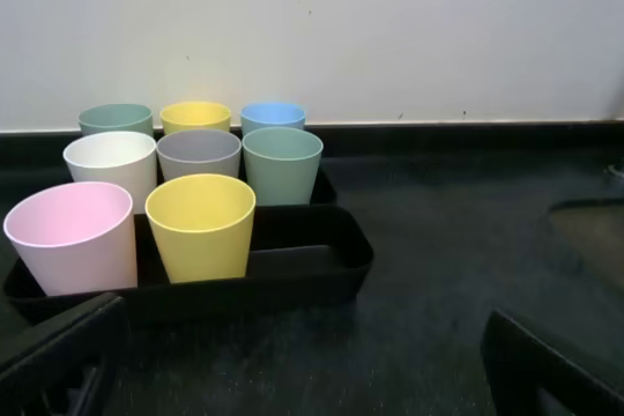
If a person looks straight into the lens, is the pink cup at 68,227 on their left side relative to the yellow cup at 199,207?
Options: no | yes
no
In photo terms, if a rope tied to the yellow cup at 199,207 is pulled rightwards, does the yellow cup at 199,207 move toward the centre or away from the centre?
Options: toward the centre | away from the centre
toward the centre
